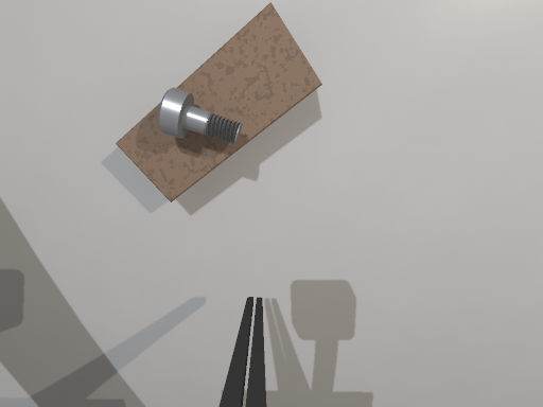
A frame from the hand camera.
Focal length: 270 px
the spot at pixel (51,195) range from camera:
0.159 metres
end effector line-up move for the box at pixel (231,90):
0.009 metres left; 0.098 metres up
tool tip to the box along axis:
0.017 metres
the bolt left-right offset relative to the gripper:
0.023 metres left
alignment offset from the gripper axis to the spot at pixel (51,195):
0.122 metres left; 0.042 metres up
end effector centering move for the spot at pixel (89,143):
0.092 metres left; 0.072 metres up
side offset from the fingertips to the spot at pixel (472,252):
0.133 metres right
